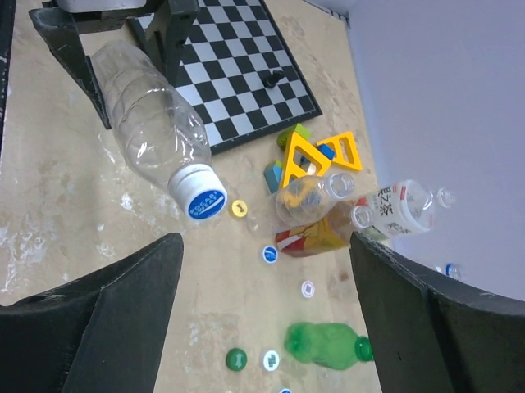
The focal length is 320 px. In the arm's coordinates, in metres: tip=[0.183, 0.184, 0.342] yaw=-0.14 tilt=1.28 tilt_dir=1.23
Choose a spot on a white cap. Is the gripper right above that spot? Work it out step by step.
White cap: pixel (198, 190)
Going straight down, the gripper lands at: (125, 287)
Gap right in the picture ~ -0.016 m, after correcting for the viewing angle (in raw pixels, the point is right of the landing spot)
Gap up in the picture ~ 0.037 m
Picture right, in the arm's axes = (cos(yaw), sin(yaw)) = (cos(-0.14), sin(-0.14)) = (0.990, -0.140)
Picture up, in the arm's axes = (-sin(yaw), cos(yaw)) = (0.140, 0.990)
Move = gap right * picture right + gap up * picture up = -0.016 * (0.990, -0.140) + 0.037 * (0.140, 0.990) = (-0.011, 0.039) m
Goal = tip + move = (0.183, 0.184) + (-0.011, 0.039) = (0.172, 0.223) m
Length of the move = sqrt((-0.011)**2 + 0.039**2) = 0.041 m
Lined up (within 0.02 m)? 0.041 >= 0.02, so no
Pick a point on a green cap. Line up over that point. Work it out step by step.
Green cap: pixel (235, 358)
Going straight down, the gripper lands at: (125, 287)
Gap right in the picture ~ 0.157 m
Gap up in the picture ~ -0.092 m
Picture right, in the arm's axes = (cos(yaw), sin(yaw)) = (cos(-0.14), sin(-0.14)) = (0.990, -0.140)
Picture up, in the arm's axes = (-sin(yaw), cos(yaw)) = (0.140, 0.990)
Move = gap right * picture right + gap up * picture up = 0.157 * (0.990, -0.140) + (-0.092) * (0.140, 0.990) = (0.143, -0.113) m
Goal = tip + move = (0.183, 0.184) + (0.143, -0.113) = (0.326, 0.071) m
Length of the move = sqrt(0.143**2 + (-0.113)**2) = 0.182 m
Lined up already (within 0.02 m)? 0.182 >= 0.02, so no
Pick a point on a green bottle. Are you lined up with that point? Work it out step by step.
Green bottle: pixel (330, 345)
Going straight down, the gripper lands at: (125, 287)
Gap right in the picture ~ 0.255 m
Gap up in the picture ~ -0.074 m
Picture right, in the arm's axes = (cos(yaw), sin(yaw)) = (cos(-0.14), sin(-0.14)) = (0.990, -0.140)
Picture up, in the arm's axes = (-sin(yaw), cos(yaw)) = (0.140, 0.990)
Move = gap right * picture right + gap up * picture up = 0.255 * (0.990, -0.140) + (-0.074) * (0.140, 0.990) = (0.242, -0.109) m
Goal = tip + move = (0.183, 0.184) + (0.242, -0.109) = (0.425, 0.075) m
Length of the move = sqrt(0.242**2 + (-0.109)**2) = 0.265 m
Lined up (within 0.02 m)? 0.265 >= 0.02, so no
